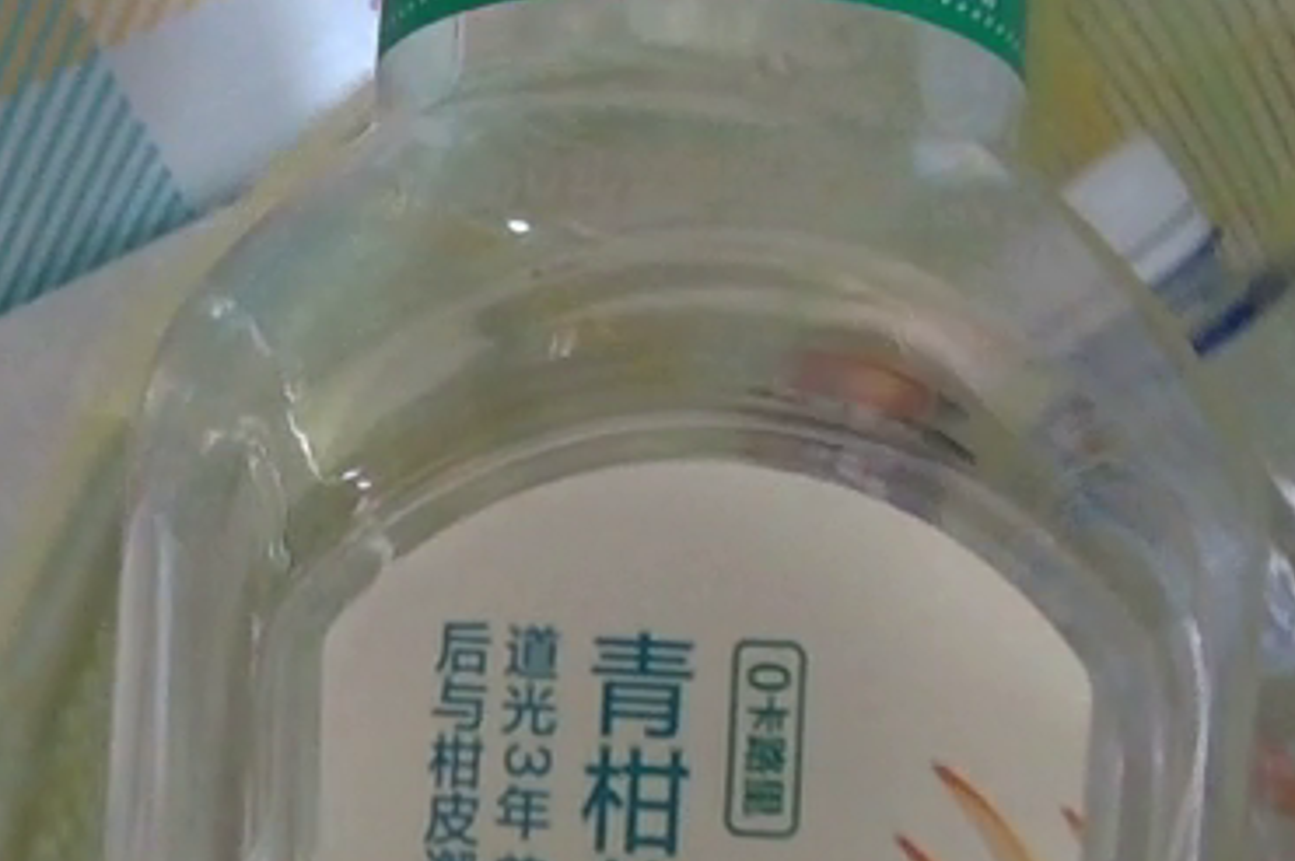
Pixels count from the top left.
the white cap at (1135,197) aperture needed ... 1.9 cm
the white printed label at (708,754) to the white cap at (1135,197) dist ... 16.1 cm
